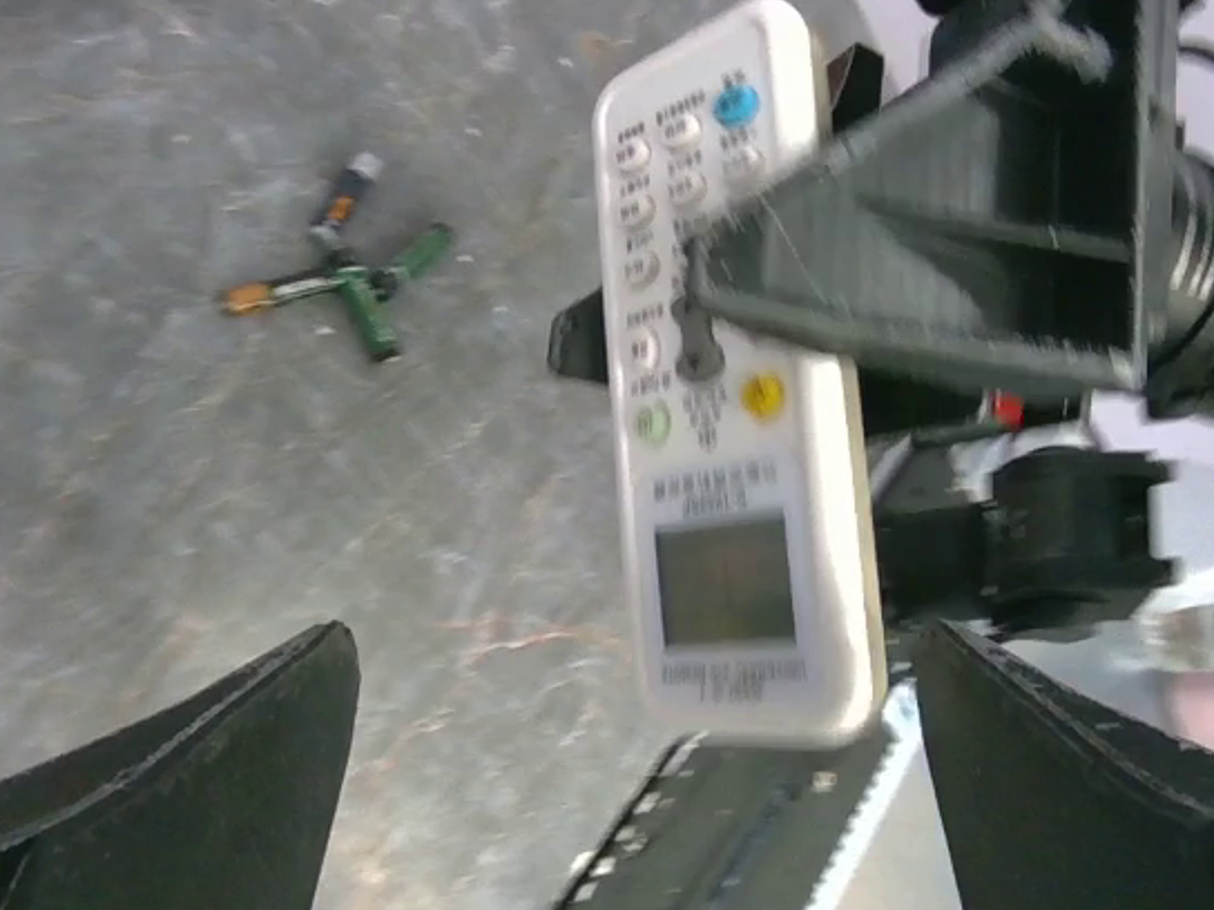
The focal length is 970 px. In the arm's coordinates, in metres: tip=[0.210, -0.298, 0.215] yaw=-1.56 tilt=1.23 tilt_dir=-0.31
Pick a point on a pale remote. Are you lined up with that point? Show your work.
Pale remote: at (753, 589)
Going straight down, the gripper lands at: (209, 699)
Error right in the image: about 0.024 m
Error up in the image: about 0.011 m
Image right, in the arm's axes = (cos(yaw), sin(yaw)) = (cos(-1.56), sin(-1.56)) = (0.011, -1.000)
Image up, in the arm's axes = (-sin(yaw), cos(yaw)) = (1.000, 0.011)
Move = error right * image right + error up * image up = 0.024 * (0.011, -1.000) + 0.011 * (1.000, 0.011) = (0.011, -0.024) m
Goal = tip + move = (0.210, -0.298) + (0.011, -0.024) = (0.221, -0.322) m
Distance to move = sqrt(0.011^2 + (-0.024)^2) = 0.026 m
Lined up (within 0.02 m)? 0.026 >= 0.02, so no
